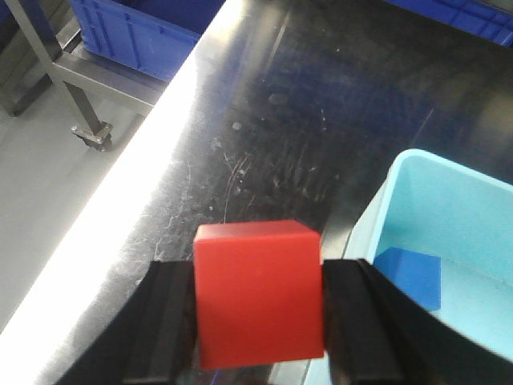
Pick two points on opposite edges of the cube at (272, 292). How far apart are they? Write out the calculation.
Actual size: about 3.3 cm
Edge pixels: (196, 297), (321, 290)
Size in pixels = sqrt((321 - 196)^2 + (297 - 290)^2) = 125 px
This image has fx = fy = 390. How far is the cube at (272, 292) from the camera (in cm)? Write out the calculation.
Distance from the camera = focal length * actual size / size in pixels = 390 * 3.3 / 125 = 10.3 cm
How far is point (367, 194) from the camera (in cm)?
30.5
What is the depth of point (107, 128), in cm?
102.5
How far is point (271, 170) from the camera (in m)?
0.31
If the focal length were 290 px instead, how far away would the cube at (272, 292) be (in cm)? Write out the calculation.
Distance from the camera = focal length * actual size / size in pixels = 290 * 3.3 / 125 = 7.7 cm
